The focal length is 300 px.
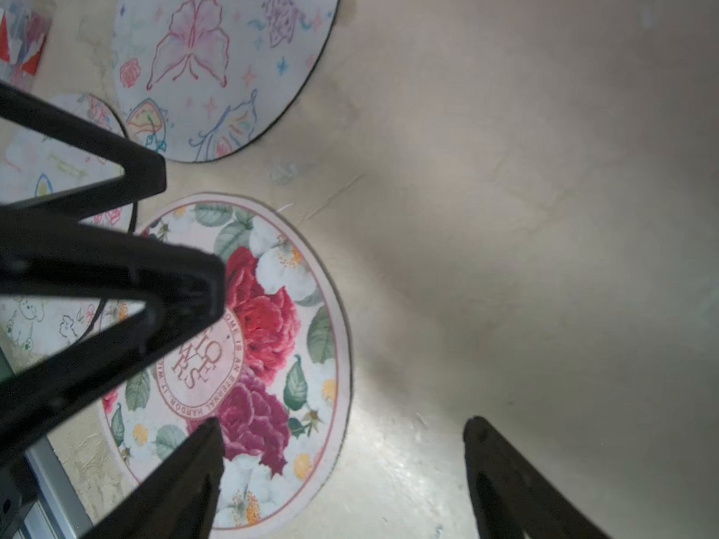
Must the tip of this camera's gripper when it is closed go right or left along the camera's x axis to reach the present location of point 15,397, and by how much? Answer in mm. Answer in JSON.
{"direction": "left", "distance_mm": 54}

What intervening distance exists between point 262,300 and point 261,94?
4.28 inches

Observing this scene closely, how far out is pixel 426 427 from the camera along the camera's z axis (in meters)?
0.14

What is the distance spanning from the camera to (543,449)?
0.409ft

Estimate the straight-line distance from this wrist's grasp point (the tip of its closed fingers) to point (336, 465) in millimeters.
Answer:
65

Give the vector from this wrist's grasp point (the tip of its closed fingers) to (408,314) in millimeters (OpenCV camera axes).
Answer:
(26, -31, 46)

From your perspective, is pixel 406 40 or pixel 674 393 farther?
pixel 406 40

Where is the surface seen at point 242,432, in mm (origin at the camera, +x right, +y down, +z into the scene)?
(-64, 82, 161)

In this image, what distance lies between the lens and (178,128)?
18.5 cm

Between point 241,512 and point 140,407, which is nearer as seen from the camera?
point 241,512

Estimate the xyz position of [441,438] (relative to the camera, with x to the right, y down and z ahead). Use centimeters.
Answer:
(3.5, 6.9, 13.5)

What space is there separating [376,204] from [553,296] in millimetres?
83

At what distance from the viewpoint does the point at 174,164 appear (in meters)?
0.19

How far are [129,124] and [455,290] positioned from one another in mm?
232

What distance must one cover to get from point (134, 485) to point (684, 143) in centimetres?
31.5

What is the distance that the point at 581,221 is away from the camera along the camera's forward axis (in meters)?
0.12

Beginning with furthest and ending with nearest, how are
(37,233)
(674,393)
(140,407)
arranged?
(140,407) → (674,393) → (37,233)

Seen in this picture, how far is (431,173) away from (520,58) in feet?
0.19

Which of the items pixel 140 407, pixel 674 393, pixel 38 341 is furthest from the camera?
pixel 38 341

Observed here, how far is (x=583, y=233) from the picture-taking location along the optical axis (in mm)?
125

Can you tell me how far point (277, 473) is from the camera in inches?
6.06

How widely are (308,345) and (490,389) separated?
0.09m

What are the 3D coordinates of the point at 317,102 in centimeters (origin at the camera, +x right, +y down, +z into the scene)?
(-2.3, -8.3, 16.0)

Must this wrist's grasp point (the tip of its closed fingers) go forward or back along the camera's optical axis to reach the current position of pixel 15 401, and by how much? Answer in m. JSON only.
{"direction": "back", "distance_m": 0.047}

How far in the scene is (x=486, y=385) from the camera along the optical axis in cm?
13.1

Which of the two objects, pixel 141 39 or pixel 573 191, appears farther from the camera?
pixel 141 39

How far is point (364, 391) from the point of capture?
14.6 cm
